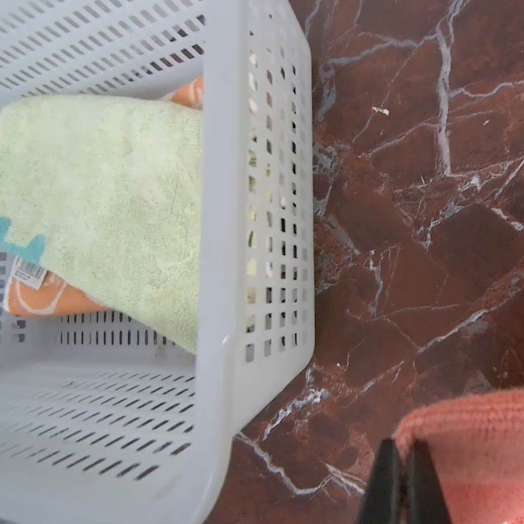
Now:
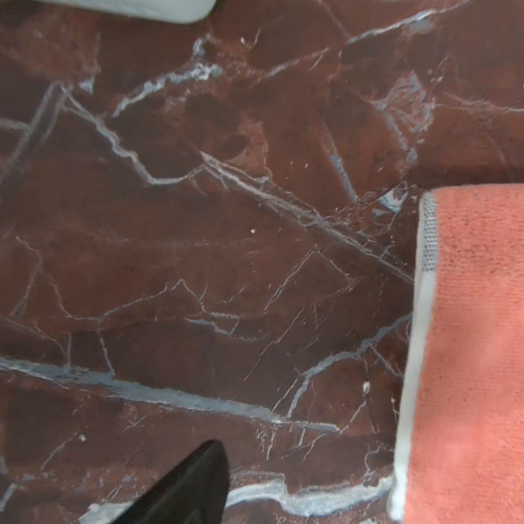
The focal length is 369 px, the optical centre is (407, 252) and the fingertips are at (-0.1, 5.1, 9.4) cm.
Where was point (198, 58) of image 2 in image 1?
[310, 385]
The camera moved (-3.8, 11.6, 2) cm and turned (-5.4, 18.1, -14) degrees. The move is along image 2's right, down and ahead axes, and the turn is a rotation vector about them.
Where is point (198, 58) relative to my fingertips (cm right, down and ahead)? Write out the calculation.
In image 1: (310, 385)
Lens distortion: small, but non-square pixels can throw off triangulation
Estimated depth ≈ 17.5 cm
Right of the camera ≈ -9.9 cm
Down from the camera ≈ -8.6 cm
Offset = (right, down, depth) − fingertips = (-9.9, -8.6, 17.5) − (-0.1, 5.1, 9.4) = (-9.8, -13.7, 8.1) cm
Would the fingertips close on that exact spot? no
